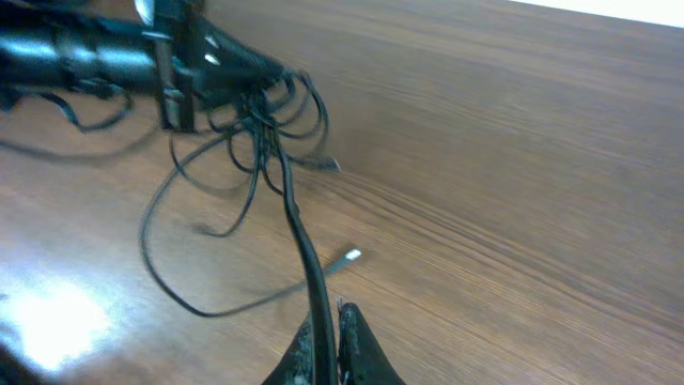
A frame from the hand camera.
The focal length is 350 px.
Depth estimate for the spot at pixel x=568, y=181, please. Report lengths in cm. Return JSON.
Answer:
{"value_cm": 37.7}
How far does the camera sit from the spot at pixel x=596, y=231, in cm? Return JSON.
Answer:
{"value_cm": 34.6}
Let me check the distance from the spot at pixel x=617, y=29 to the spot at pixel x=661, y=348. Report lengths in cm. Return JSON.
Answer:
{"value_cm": 41.4}
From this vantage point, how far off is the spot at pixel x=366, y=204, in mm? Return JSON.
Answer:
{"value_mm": 399}
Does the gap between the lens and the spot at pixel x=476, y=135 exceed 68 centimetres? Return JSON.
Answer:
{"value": false}
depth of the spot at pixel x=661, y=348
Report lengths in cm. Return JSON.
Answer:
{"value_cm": 29.2}
